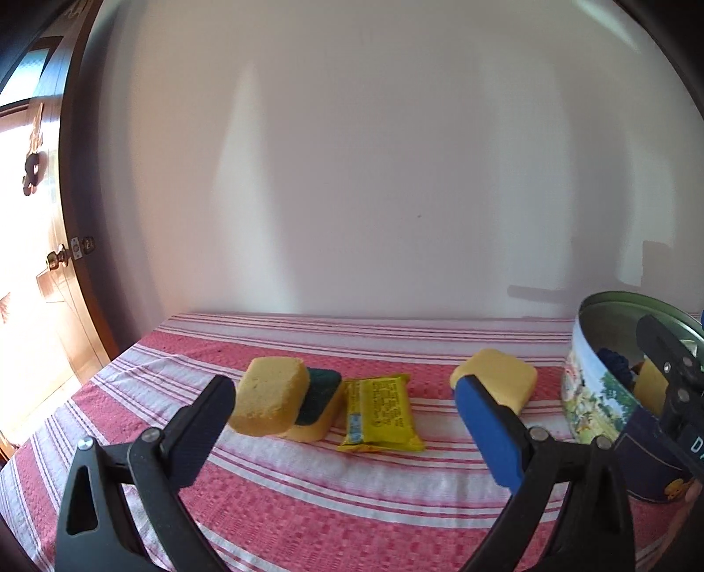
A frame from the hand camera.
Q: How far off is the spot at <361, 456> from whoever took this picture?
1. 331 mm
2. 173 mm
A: 2
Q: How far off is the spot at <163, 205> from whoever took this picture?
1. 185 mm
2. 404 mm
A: 2
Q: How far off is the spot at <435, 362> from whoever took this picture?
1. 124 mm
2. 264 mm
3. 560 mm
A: 2
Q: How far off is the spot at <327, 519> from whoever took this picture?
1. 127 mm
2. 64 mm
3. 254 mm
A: 1
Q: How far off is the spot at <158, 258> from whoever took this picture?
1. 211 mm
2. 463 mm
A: 2
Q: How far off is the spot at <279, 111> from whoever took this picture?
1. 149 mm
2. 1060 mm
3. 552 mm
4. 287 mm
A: 4
